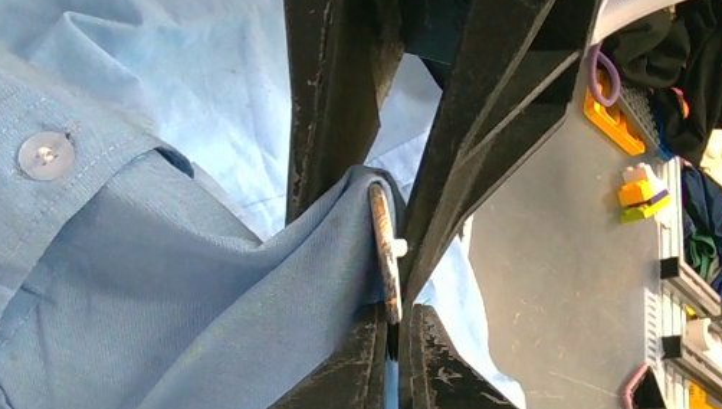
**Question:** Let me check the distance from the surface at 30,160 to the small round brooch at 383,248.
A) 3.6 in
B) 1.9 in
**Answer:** A)

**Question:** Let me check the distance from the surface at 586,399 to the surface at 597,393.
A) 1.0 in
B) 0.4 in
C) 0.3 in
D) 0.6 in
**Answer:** A)

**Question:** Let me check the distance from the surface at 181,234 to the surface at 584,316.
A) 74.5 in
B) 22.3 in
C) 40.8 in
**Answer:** B)

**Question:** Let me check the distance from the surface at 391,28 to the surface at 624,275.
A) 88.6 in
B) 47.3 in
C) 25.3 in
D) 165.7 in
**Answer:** C)

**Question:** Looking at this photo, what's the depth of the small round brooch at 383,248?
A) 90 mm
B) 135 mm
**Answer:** B)

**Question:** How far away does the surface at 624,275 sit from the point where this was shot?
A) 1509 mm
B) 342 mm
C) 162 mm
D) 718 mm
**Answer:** D)

